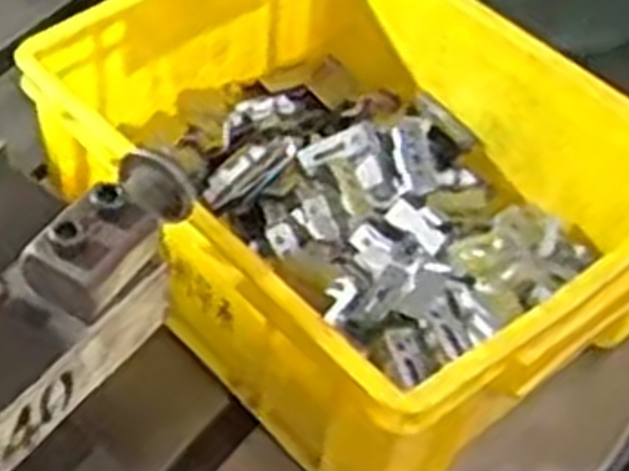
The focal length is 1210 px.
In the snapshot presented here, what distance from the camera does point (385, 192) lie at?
805mm

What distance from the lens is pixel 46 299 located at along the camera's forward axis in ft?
1.942

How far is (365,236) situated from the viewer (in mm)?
758

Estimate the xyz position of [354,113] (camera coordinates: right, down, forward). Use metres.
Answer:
(0.027, -0.086, 0.857)

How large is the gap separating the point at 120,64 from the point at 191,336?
19.4 centimetres

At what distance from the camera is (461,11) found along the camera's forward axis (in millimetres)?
786

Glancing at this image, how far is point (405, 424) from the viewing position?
0.592 m

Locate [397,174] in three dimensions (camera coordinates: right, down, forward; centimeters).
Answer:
(5.3, -4.0, 80.8)

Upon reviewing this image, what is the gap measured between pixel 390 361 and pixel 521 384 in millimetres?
76

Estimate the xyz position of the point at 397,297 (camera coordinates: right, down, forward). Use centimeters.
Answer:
(4.7, 3.6, 71.1)

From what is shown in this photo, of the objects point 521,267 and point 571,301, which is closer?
point 571,301

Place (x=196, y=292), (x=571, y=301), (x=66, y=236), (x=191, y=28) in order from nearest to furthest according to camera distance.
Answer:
(x=66, y=236)
(x=571, y=301)
(x=196, y=292)
(x=191, y=28)

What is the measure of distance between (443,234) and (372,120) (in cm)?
11.7

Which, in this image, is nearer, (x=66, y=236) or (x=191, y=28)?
(x=66, y=236)

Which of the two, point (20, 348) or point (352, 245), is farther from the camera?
point (352, 245)

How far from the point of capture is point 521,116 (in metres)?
0.782

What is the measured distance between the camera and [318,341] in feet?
1.985

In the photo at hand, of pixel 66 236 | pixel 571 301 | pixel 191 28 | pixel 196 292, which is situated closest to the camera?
pixel 66 236

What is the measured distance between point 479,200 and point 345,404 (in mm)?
250

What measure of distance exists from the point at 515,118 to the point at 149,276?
11.14 inches

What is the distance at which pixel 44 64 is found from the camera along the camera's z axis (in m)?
0.721

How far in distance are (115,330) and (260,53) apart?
343 mm

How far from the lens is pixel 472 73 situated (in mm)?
794
